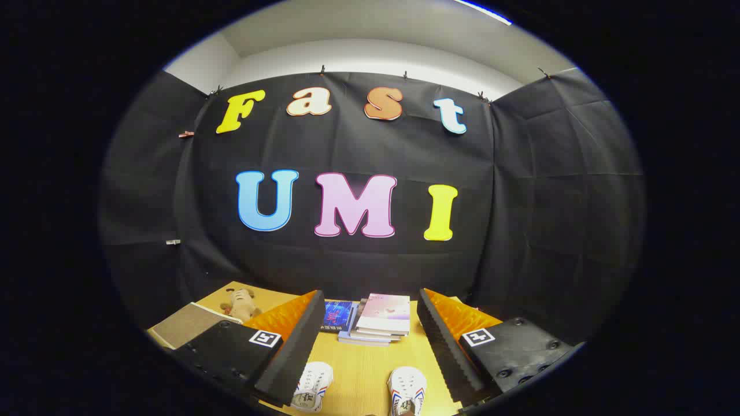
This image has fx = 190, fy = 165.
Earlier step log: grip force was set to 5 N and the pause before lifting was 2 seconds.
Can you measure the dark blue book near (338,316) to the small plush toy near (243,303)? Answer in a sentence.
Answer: That's roughly 383 millimeters.
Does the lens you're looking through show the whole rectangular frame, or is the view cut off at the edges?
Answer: The view is cut off by a dark, rounded border, as with a fisheye lens.
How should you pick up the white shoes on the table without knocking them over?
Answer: Grip one shoe at a time gently by its sides and lift it straight up.
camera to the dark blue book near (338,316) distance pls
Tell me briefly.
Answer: Looks like 544 millimeters.
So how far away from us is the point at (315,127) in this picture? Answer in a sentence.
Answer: The depth is 847 millimeters.
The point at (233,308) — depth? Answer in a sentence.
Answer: Its depth is about 471 millimeters.
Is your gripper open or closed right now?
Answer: Open
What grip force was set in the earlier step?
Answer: The grip force was set to 5 N.
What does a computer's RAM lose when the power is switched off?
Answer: The data stored in it
